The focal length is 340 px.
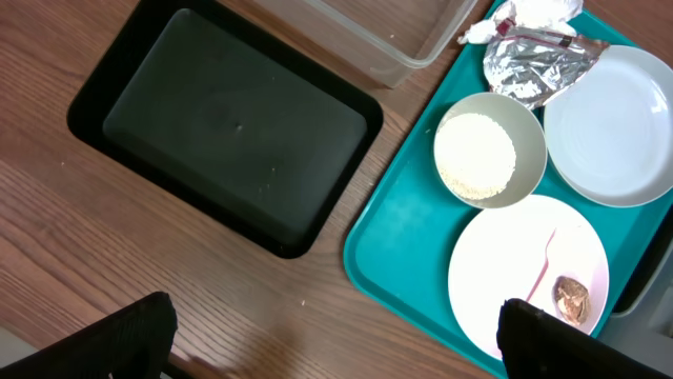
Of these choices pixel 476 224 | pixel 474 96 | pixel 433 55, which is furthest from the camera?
pixel 476 224

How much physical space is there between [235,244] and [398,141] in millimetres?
214

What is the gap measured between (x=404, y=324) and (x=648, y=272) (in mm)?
277

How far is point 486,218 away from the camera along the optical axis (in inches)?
14.81

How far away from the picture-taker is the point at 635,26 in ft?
1.364

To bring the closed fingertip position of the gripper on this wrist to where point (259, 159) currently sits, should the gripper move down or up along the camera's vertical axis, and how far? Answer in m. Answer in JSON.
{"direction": "up", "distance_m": 0.067}

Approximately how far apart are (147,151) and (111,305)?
16.9 centimetres

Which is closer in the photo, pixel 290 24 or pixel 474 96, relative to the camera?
pixel 474 96

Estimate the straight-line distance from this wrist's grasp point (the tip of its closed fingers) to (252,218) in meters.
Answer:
0.291

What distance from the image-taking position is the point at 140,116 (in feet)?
1.201

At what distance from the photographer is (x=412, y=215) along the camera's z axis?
1.261 ft

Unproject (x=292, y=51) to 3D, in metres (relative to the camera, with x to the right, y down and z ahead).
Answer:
(-0.049, -0.152, 0.373)

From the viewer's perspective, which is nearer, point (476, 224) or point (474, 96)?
point (474, 96)

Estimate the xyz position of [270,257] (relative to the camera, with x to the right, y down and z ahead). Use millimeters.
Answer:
(-73, 73, 374)

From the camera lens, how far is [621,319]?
1.222 ft

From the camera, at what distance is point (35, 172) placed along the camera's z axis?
1.176 ft

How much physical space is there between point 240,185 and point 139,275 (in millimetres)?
144

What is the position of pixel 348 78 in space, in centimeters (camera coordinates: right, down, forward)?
(1.2, -12.7, 38.7)

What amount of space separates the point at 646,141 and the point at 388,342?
0.388m

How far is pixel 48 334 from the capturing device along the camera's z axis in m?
0.354

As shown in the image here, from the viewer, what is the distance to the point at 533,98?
14.53 inches

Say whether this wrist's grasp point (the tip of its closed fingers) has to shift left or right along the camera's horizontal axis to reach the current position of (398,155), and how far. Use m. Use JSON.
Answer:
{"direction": "right", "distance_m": 0.067}

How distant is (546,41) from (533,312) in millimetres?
360

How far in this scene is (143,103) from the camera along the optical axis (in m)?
0.366

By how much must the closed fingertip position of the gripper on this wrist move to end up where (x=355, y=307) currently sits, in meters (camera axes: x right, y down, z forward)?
(0.021, 0.097, 0.284)

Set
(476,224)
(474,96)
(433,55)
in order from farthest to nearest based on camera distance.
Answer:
(476,224) > (474,96) > (433,55)
